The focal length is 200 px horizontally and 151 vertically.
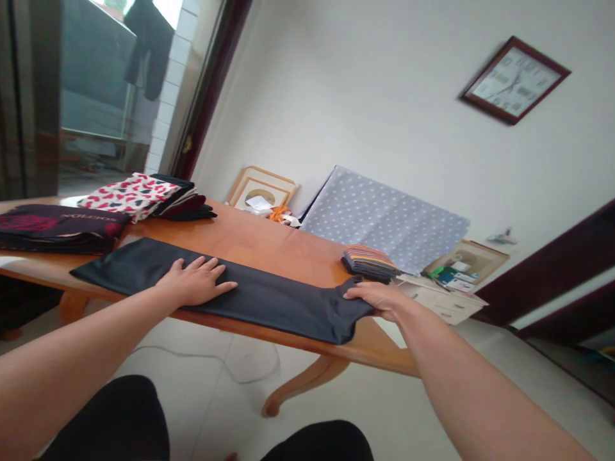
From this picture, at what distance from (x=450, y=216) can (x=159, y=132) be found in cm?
224.8

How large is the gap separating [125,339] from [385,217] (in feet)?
5.743

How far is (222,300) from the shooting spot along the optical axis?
1.279 ft

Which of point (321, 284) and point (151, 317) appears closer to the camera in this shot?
point (151, 317)

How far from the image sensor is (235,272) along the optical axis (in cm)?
49.0

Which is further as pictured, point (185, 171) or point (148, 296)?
point (185, 171)

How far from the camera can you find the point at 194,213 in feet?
2.301

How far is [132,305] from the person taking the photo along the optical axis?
0.232 meters

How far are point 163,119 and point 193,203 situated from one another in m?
1.062

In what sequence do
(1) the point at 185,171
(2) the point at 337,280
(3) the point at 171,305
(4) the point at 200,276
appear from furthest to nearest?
(1) the point at 185,171, (2) the point at 337,280, (4) the point at 200,276, (3) the point at 171,305

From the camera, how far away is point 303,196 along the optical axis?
1.736m

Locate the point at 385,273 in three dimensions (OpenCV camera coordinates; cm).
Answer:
(29.6, 21.9, 80.9)

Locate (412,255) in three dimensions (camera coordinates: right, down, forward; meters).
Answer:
(0.935, 0.302, 1.939)

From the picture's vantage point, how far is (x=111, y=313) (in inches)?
8.37

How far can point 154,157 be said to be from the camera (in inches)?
52.19

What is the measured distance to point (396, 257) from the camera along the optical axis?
1.925 metres

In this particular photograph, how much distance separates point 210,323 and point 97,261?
25.1 centimetres

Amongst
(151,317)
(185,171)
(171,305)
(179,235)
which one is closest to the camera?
(151,317)

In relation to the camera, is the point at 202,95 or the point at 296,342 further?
the point at 202,95

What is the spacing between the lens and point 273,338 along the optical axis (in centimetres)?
37.4

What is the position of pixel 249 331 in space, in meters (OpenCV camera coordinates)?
(-0.110, 0.252, 0.364)

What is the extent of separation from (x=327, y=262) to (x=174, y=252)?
55.3 cm

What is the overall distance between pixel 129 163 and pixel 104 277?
1.694 m
